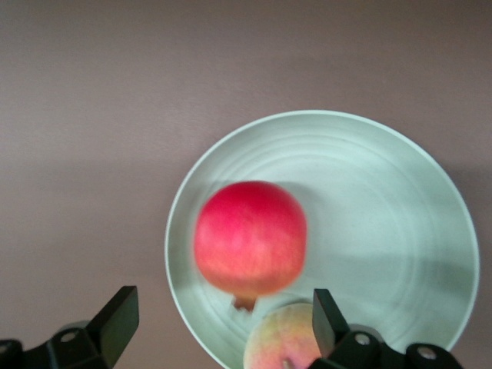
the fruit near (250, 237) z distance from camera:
17.8 centimetres
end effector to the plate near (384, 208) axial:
6.7 centimetres
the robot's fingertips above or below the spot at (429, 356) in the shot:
above
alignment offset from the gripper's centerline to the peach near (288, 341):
right: 3.8 centimetres / down: 4.8 centimetres
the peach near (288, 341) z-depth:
19.7 centimetres
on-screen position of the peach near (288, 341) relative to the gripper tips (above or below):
below
